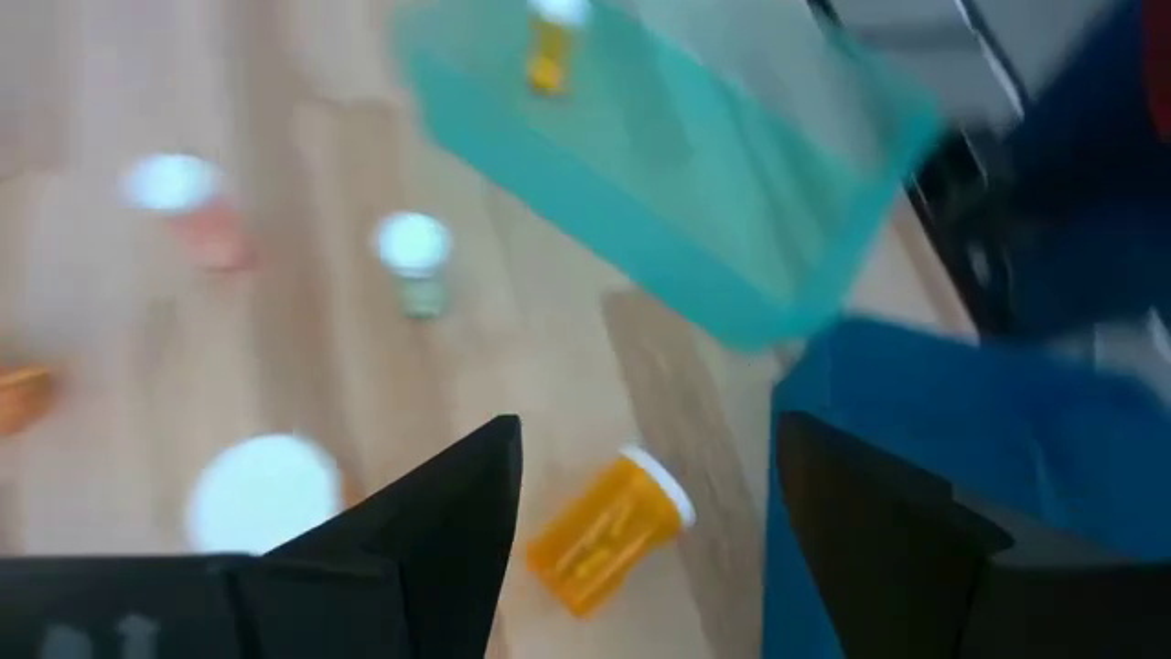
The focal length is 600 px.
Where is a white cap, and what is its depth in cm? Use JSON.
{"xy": [412, 237], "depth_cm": 25.1}
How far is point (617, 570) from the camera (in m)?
0.250
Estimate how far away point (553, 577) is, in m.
0.252
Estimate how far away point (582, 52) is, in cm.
38.8
